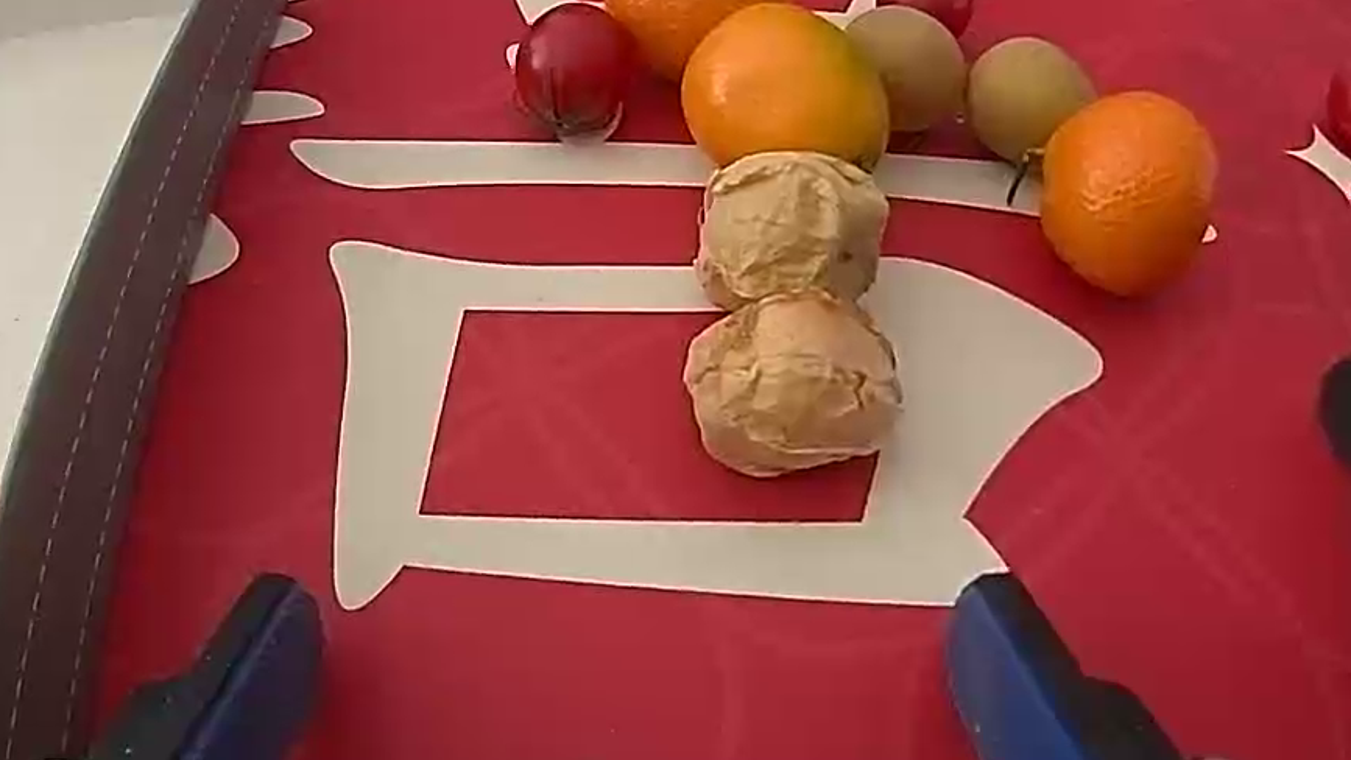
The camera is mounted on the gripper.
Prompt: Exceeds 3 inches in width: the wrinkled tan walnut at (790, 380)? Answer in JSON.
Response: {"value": false}

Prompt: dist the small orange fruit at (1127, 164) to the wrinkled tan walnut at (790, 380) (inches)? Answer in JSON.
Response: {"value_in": 2.7}

